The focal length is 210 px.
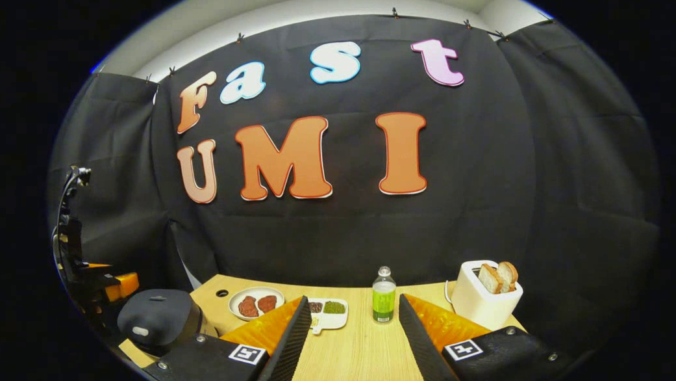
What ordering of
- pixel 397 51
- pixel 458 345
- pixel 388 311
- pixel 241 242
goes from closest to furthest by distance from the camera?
pixel 458 345
pixel 388 311
pixel 397 51
pixel 241 242

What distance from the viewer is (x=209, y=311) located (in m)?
0.508

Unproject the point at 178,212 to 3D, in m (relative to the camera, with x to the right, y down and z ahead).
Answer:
(-0.884, 0.115, 0.888)

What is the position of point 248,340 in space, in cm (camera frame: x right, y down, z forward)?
(-5.0, 8.7, 7.4)

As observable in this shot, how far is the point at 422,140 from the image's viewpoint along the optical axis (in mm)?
637

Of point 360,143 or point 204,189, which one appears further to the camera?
point 204,189

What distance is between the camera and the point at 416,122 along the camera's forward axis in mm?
624

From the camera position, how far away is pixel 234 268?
33.14 inches

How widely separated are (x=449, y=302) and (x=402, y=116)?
0.717 meters

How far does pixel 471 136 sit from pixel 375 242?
55.3 cm

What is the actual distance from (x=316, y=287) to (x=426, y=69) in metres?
1.040

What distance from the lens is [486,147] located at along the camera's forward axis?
0.592 metres

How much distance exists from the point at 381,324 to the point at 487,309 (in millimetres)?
303

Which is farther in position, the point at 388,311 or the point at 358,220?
the point at 358,220

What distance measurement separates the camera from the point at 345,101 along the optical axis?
2.149ft

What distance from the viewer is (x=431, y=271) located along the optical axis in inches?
26.27

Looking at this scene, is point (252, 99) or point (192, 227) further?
point (192, 227)

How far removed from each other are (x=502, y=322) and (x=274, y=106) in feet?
3.406

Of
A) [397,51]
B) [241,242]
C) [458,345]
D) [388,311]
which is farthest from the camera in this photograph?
[241,242]

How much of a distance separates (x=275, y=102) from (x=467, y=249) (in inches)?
37.13

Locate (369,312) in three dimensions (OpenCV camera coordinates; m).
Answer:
(0.092, 0.425, 0.535)

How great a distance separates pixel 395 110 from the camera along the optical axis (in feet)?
2.095

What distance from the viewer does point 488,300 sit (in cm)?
30.6
